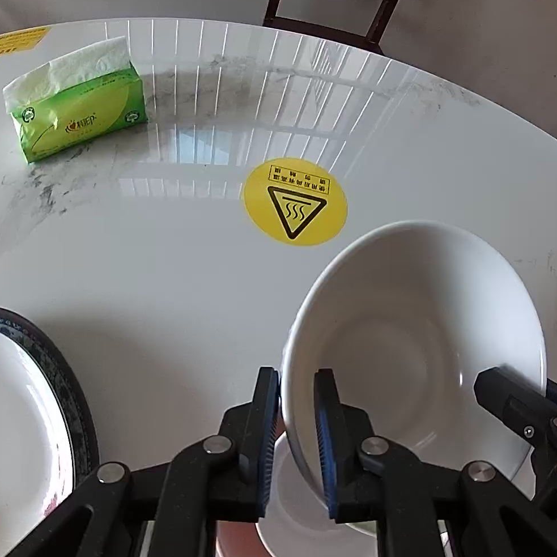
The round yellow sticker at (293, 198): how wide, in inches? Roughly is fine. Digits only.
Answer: 4
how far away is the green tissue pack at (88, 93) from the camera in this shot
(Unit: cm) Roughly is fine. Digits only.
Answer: 24
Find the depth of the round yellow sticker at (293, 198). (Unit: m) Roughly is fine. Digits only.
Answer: 0.31
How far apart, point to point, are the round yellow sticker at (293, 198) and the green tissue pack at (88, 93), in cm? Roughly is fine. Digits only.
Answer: 22
